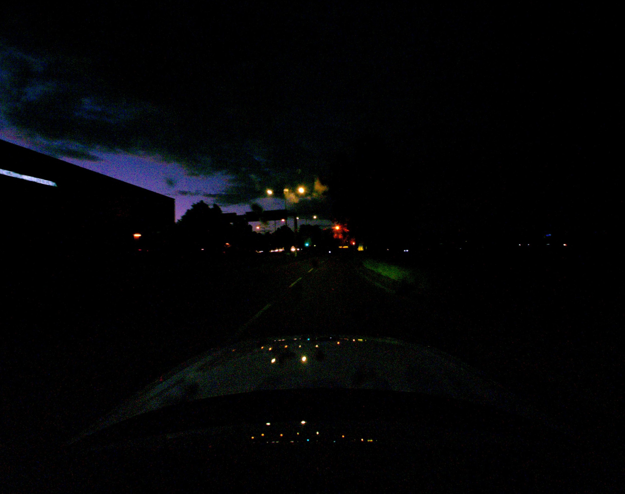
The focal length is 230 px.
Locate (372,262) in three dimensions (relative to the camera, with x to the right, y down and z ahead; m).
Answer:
(3.16, 0.94, 13.23)

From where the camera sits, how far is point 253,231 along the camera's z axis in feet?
239

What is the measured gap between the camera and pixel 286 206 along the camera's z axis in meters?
27.7

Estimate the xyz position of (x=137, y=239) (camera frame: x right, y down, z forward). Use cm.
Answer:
(-3284, -114, 4281)

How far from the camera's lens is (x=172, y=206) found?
60979mm

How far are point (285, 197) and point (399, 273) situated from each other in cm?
2138

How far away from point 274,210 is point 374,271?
28756mm

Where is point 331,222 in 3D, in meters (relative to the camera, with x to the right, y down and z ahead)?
(2.14, -3.36, 34.19)

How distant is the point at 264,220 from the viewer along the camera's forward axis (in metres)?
38.2

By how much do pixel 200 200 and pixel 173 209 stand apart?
9.63 meters

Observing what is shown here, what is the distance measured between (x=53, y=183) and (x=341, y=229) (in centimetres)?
4264

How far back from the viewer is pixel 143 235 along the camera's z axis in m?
52.0

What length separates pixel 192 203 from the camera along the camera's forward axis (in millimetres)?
56832

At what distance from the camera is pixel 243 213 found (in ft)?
123

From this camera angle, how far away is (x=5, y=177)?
2911 centimetres

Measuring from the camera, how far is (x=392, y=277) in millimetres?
9405
